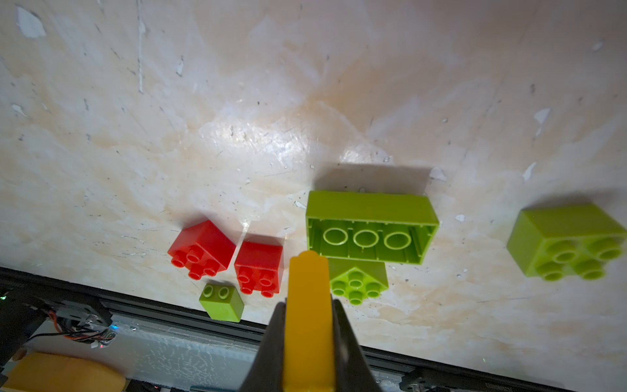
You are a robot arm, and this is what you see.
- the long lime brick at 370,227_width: 0.037 meters
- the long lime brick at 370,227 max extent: 0.064 meters
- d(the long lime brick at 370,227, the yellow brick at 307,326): 0.058 meters
